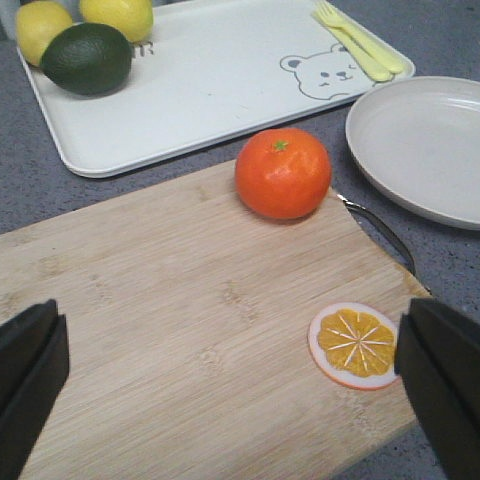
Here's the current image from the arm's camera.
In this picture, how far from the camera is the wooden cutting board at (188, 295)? Approximately 32.6cm.
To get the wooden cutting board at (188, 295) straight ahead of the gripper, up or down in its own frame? Down.
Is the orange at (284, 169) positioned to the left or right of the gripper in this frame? Right.
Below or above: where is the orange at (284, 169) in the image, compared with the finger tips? Above.
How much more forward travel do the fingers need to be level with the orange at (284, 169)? Approximately 23.3cm.
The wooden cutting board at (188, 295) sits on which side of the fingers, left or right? Left.
